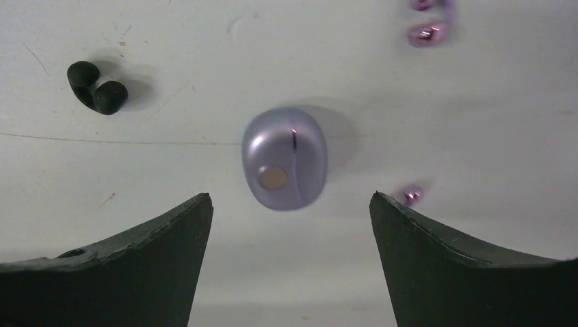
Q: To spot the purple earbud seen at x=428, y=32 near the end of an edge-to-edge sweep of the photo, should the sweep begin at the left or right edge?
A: left
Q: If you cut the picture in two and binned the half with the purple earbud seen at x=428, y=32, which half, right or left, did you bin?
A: right
